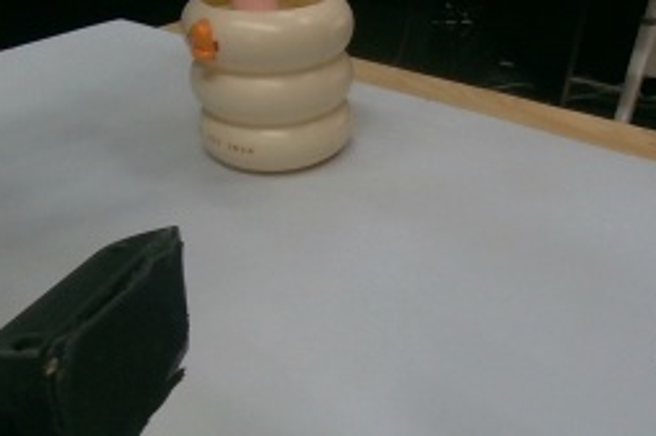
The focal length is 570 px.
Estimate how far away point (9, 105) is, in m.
0.442
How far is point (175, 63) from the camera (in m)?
0.522
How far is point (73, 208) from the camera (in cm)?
32.4
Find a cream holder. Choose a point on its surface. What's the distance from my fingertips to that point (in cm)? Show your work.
Where the fingertips would meet: pixel (411, 260), depth ≈ 11.2 cm
Cream holder: pixel (270, 81), depth ≈ 32.1 cm
Forward = object depth − fingertip depth = 32.1 − 11.2 = 20.9 cm
Right of the fingertips ≈ -6.4 cm
Down from the fingertips ≈ -9.0 cm
Distance = √(forward² + right² + down²) = √(20.9² + (-6.4)² + (-9.0)²) = 23.6 cm
